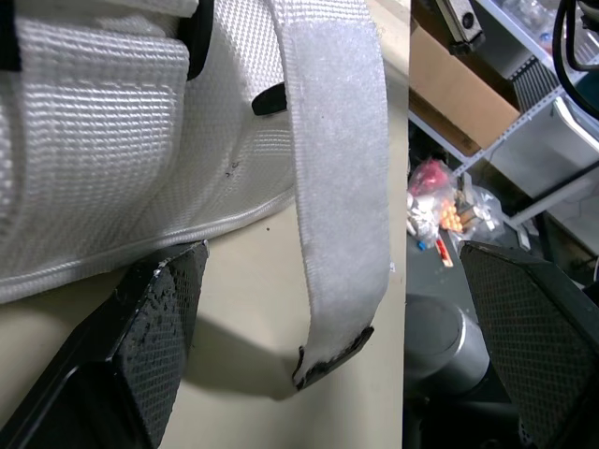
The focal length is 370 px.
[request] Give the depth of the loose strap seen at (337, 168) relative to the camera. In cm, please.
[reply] Measured from the camera, the loose strap seen at (337, 168) is 6.6 cm away.
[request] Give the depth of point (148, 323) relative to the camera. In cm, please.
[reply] Measured from the camera, point (148, 323) is 6.5 cm away.
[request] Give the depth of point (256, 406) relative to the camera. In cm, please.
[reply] Measured from the camera, point (256, 406) is 9.5 cm away.
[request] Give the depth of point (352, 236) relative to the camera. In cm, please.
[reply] Measured from the camera, point (352, 236) is 7.2 cm away.
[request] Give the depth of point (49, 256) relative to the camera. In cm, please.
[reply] Measured from the camera, point (49, 256) is 7.3 cm away.
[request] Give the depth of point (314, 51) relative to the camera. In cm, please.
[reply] Measured from the camera, point (314, 51) is 6.0 cm away.
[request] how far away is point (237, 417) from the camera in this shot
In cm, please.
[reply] Looking through the camera, point (237, 417) is about 9.1 cm away.
